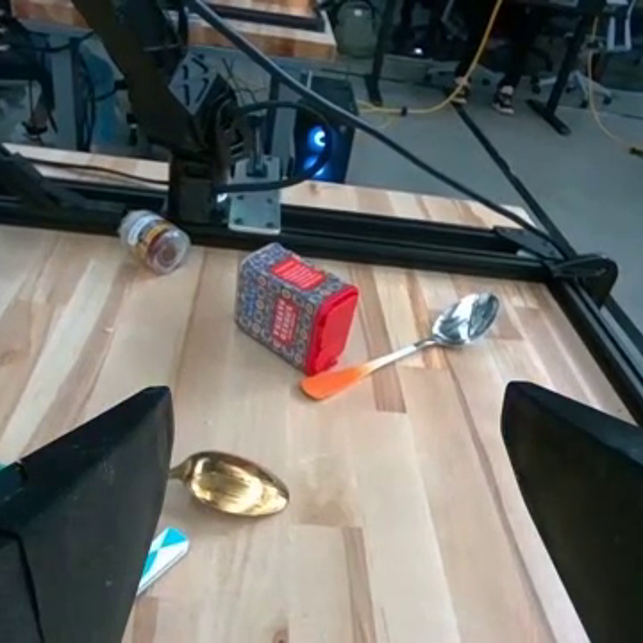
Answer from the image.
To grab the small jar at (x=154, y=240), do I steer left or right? left
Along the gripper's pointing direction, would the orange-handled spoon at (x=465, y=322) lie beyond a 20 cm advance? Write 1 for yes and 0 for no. 1
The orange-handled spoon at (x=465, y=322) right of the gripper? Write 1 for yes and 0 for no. 1
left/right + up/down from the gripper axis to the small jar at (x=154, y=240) left 13.5 cm / down 5.7 cm
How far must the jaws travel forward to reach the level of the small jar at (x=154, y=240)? 39.9 cm
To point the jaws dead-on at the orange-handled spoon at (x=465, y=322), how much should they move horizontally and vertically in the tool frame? right 12.8 cm / down 11.7 cm
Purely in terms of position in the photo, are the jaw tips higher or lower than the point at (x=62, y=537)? higher
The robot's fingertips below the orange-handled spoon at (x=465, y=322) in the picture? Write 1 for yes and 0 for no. 1
